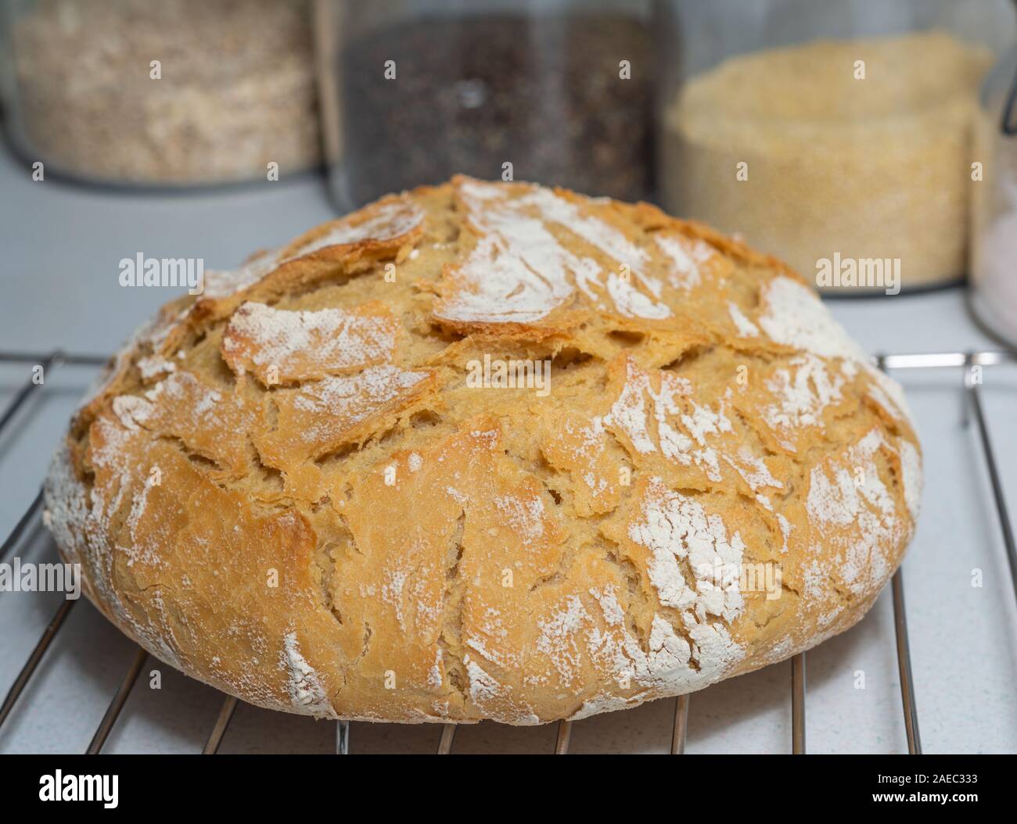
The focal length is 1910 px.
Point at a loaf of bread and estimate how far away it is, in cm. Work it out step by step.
Location: (485, 464)
Endpoints: (46, 489), (912, 446)
Apparent size = √((912 - 46)² + (489 - 446)²) = 867 px
True size ≈ 24.0 cm
Depth = focal length · true size / apparent size = 1910 · 24.0 / 867 = 52.9 cm
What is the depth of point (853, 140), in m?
0.711
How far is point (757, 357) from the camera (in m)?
0.561
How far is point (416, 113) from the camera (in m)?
0.768
